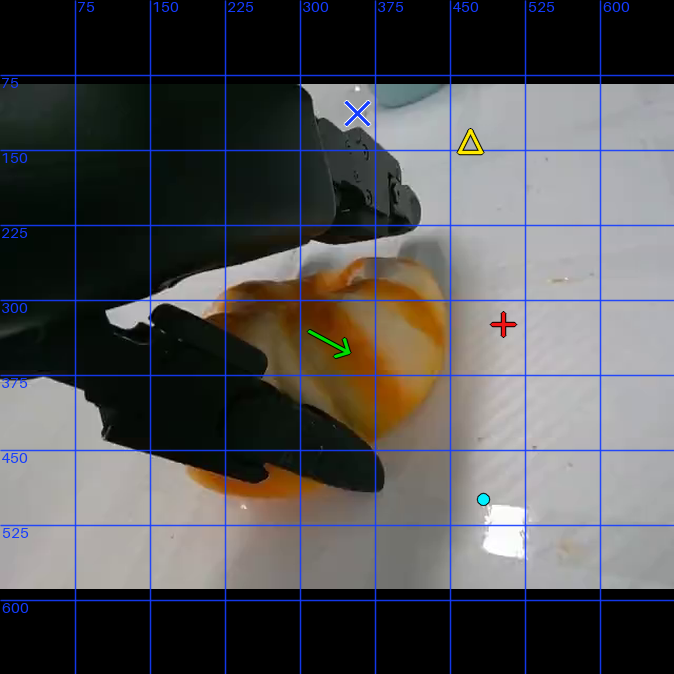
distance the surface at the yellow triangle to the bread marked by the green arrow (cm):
17.7
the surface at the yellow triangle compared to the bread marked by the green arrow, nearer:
bread marked by the green arrow
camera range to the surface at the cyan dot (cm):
11.4
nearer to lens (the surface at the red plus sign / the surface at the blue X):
surface at the red plus sign
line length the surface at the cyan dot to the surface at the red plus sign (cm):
6.2
